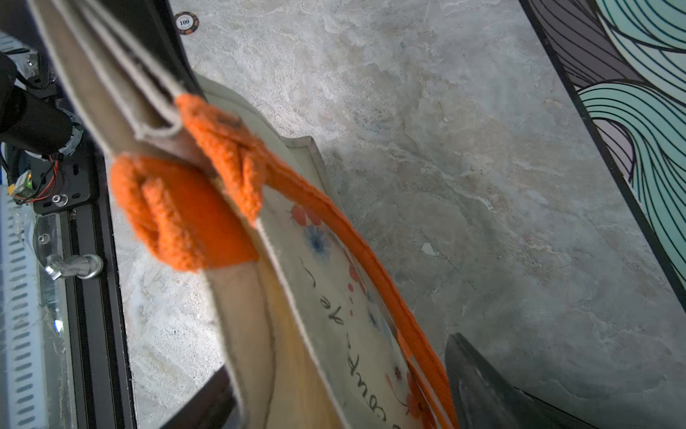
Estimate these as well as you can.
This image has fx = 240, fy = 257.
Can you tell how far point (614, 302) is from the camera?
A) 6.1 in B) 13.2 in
B) 13.2 in
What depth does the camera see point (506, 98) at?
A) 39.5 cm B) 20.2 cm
A) 39.5 cm
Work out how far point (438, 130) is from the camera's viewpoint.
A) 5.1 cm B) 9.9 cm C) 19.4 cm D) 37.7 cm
D) 37.7 cm
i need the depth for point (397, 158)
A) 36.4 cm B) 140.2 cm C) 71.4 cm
A) 36.4 cm
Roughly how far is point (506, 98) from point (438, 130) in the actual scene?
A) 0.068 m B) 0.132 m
B) 0.132 m
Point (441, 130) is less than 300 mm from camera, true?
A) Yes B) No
B) No
